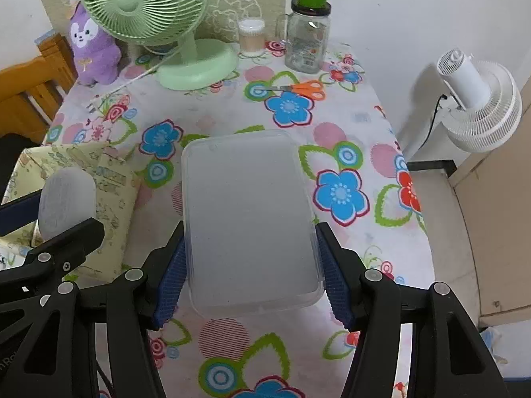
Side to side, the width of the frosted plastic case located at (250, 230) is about 55 millimeters.
